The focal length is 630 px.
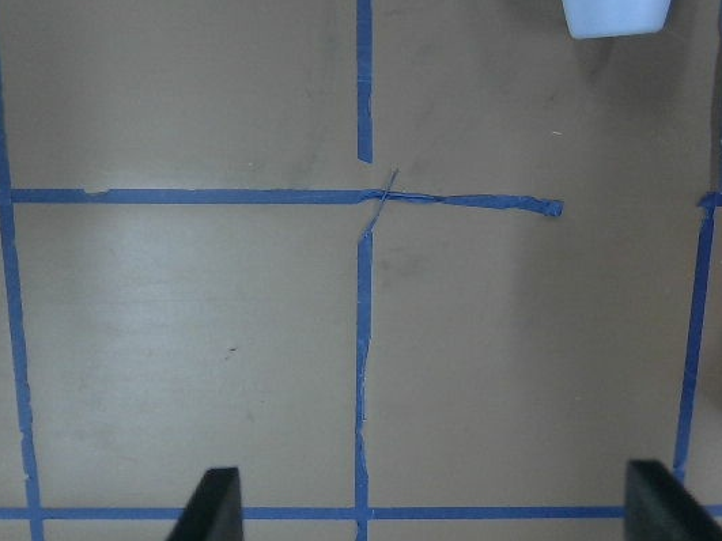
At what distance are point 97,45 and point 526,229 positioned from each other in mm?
311

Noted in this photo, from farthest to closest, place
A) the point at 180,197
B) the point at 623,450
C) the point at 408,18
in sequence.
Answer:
the point at 623,450 → the point at 180,197 → the point at 408,18

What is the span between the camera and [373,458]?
0.476m

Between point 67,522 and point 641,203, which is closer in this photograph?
point 641,203

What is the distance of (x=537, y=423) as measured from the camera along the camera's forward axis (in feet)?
1.531

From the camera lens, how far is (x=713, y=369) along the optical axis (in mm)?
453

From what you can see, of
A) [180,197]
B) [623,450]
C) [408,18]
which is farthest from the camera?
[623,450]

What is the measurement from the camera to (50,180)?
0.432m

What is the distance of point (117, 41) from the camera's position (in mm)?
409

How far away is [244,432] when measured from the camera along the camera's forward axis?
0.474 m

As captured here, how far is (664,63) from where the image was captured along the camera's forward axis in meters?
0.405

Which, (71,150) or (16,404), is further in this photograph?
(16,404)

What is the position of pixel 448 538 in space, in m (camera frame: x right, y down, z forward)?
(0.067, 0.207, 0.491)

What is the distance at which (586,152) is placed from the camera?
1.376ft

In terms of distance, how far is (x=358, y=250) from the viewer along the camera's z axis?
439mm

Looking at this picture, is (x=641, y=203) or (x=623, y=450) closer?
(x=641, y=203)

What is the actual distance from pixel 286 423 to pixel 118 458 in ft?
0.421

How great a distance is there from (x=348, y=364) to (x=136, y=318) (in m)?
0.154

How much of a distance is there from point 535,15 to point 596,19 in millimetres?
53

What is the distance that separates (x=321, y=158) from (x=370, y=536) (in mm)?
290

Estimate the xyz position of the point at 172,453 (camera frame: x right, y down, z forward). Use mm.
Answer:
(-140, 136, 479)

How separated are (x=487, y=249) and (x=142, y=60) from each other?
0.865 ft

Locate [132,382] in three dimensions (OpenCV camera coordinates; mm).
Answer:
(-165, 81, 467)
